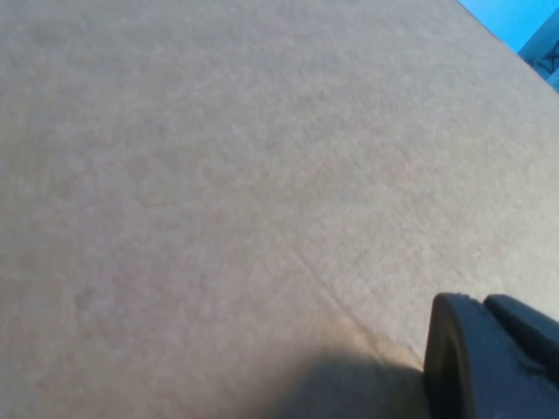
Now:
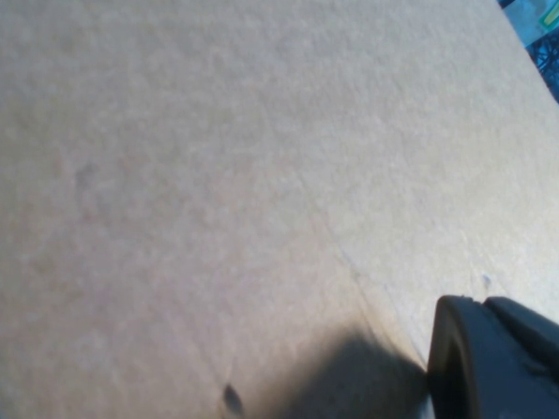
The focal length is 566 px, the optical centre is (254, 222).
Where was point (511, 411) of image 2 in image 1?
on the gripper
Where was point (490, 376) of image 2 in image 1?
on the gripper
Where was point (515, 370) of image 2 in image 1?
on the gripper
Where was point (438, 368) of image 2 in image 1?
on the gripper
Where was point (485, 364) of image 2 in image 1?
on the gripper
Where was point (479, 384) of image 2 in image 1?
on the gripper
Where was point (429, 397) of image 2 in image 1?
on the gripper
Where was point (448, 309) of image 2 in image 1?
on the gripper
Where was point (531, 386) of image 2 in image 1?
on the gripper
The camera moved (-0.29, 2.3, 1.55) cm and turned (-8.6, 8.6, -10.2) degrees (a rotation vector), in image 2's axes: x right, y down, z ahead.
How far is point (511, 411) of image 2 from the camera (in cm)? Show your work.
In image 1: it moves with the camera, so can't triangulate
Depth: about 7.3 cm
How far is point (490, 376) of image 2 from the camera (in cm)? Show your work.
In image 1: it moves with the camera, so can't triangulate
Depth: about 8.3 cm
